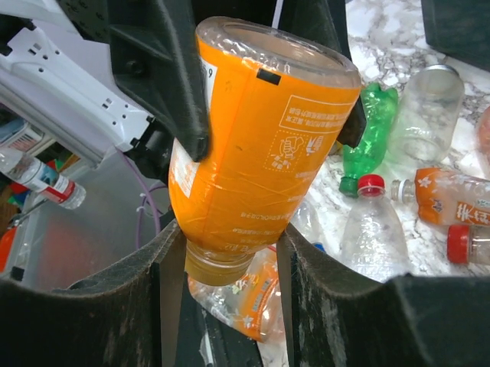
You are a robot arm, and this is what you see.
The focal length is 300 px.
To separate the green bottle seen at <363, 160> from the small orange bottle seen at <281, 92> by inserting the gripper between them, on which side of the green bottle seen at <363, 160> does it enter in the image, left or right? left
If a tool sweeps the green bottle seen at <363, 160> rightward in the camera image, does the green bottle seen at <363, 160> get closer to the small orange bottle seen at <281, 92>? no
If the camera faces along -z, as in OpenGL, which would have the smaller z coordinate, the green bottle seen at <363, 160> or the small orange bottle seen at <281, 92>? the green bottle
